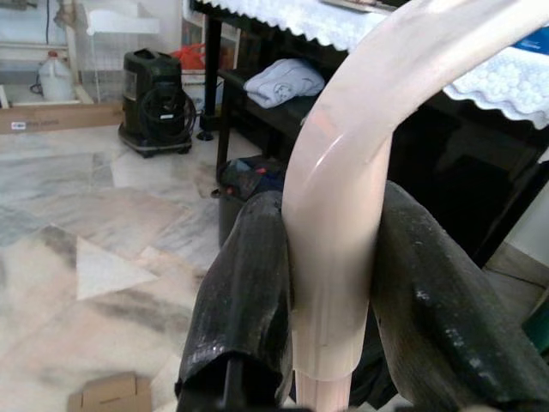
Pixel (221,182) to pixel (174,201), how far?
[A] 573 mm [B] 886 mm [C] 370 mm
[C] 370 mm
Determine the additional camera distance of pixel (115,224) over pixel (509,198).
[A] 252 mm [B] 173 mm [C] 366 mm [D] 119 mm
[A] 252 mm
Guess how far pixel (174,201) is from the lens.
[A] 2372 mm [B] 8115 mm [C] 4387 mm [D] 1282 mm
[D] 1282 mm
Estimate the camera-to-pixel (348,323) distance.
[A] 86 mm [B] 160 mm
[A] 86 mm
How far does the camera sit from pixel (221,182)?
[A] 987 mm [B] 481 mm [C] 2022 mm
[A] 987 mm
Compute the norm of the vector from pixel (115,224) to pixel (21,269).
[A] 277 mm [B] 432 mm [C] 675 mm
[A] 277 mm
